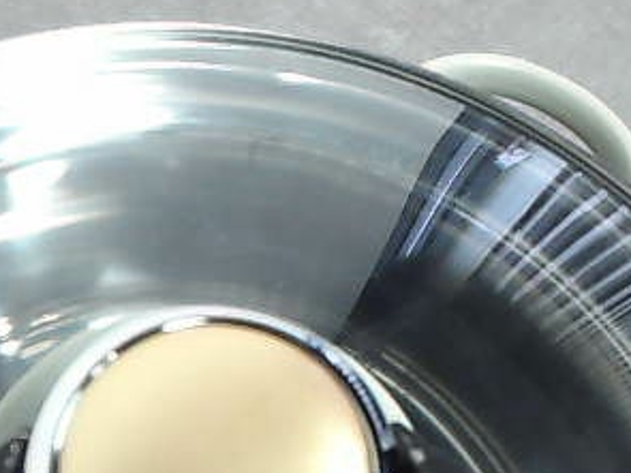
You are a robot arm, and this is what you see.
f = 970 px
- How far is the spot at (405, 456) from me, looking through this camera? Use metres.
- Around 0.119 m
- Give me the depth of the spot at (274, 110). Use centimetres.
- Around 21.8 cm
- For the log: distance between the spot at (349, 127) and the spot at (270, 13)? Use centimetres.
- Around 20.9 cm
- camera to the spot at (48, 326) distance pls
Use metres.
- Around 0.213 m
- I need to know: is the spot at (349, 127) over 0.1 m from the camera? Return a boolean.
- True
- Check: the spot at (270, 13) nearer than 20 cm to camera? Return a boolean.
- False
